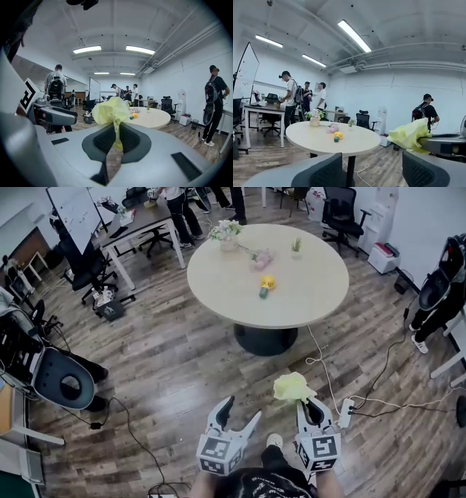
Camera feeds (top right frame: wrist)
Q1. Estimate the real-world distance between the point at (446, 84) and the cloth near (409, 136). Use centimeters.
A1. 353.5cm.

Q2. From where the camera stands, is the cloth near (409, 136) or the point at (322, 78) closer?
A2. The cloth near (409, 136).

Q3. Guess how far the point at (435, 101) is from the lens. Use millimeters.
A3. 1902mm.

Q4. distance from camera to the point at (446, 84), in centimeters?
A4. 178.7cm.

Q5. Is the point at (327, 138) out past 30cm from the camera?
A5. Yes.

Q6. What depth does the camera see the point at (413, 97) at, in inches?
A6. 97.6in.

